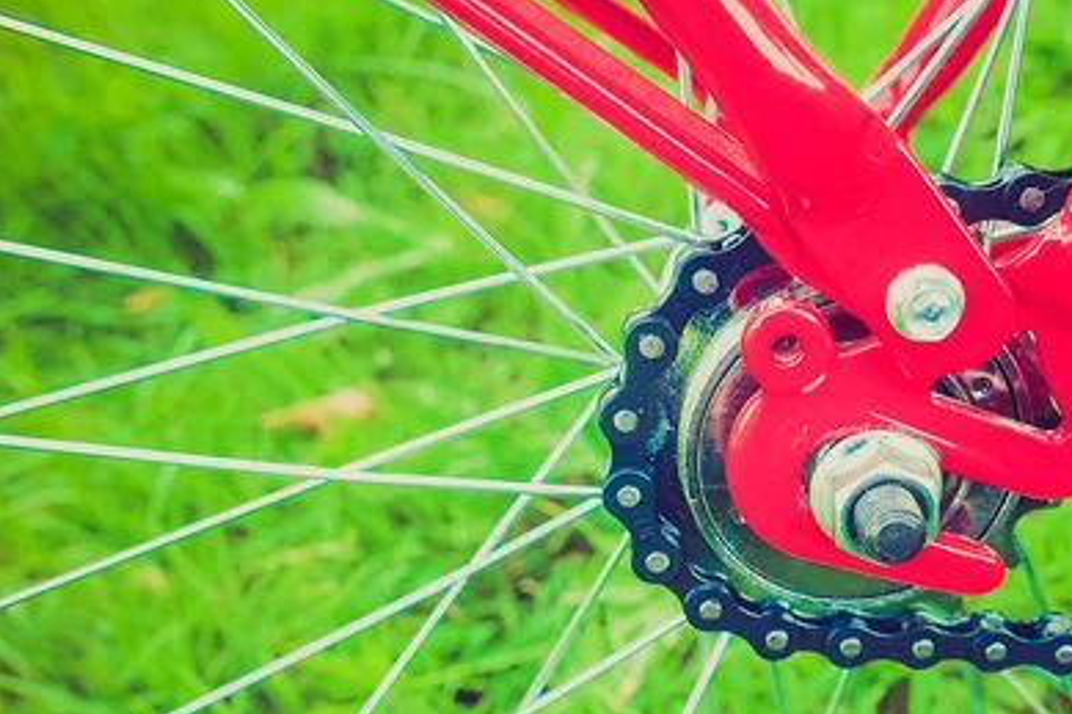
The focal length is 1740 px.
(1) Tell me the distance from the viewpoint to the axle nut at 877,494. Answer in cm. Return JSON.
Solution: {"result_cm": 27.6}
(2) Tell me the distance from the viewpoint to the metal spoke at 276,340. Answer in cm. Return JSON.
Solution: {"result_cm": 31.5}
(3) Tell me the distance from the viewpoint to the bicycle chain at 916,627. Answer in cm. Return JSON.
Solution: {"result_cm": 31.6}
